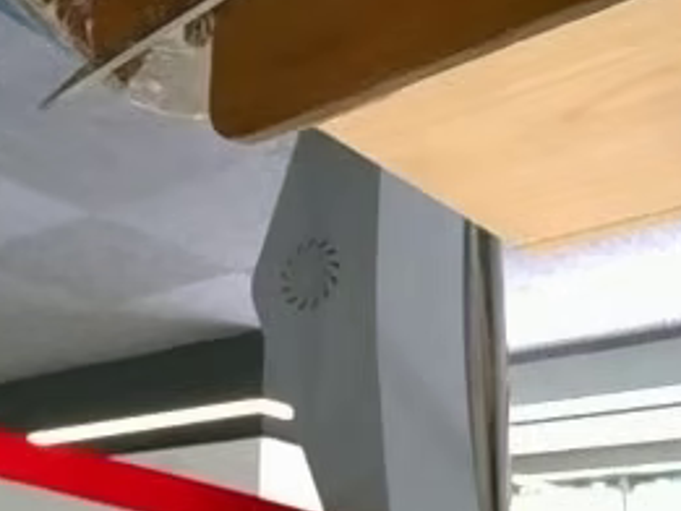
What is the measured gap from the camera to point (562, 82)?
1.538ft

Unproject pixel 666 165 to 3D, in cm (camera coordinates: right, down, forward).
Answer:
(15.3, -4.1, 54.4)

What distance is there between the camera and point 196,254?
9.549ft

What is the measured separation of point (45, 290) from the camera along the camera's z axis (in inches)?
126.09

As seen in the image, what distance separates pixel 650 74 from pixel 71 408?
3.760m

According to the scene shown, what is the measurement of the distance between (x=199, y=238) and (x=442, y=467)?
154.9 centimetres

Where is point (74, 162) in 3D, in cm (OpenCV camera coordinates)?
(-56.6, -19.4, 238.1)

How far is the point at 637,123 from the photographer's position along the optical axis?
50.6cm

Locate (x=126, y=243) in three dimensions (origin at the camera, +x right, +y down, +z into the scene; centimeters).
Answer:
(-54.3, -2.6, 283.1)

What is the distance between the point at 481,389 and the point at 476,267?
0.181 meters

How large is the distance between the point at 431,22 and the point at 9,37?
1.842 m

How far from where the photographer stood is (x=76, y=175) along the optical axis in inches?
96.02

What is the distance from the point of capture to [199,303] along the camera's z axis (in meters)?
3.293

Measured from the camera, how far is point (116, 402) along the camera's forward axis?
3.872m

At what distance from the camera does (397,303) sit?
54.02 inches

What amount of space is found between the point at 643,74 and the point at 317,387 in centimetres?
93.1

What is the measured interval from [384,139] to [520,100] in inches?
2.55

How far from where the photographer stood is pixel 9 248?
2.866 m
